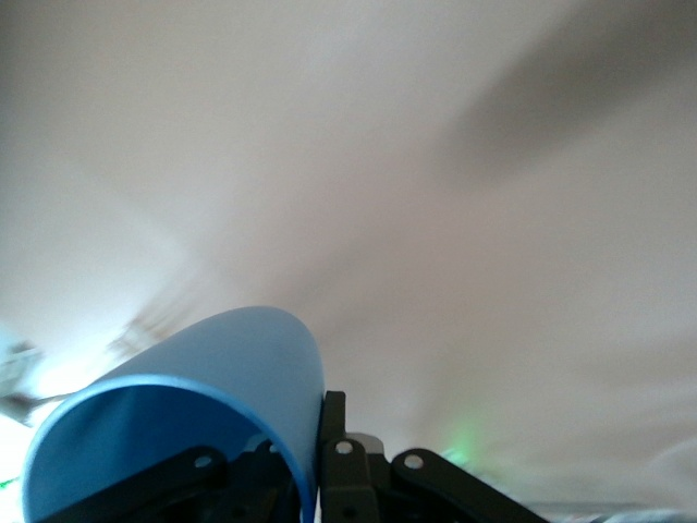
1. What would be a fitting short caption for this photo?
Gripper holding a blue cup
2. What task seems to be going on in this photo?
A black gripper seems to be picking up or moving a blue cup.
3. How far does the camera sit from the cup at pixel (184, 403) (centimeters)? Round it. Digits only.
18
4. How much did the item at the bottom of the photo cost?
Can't tell from the photo
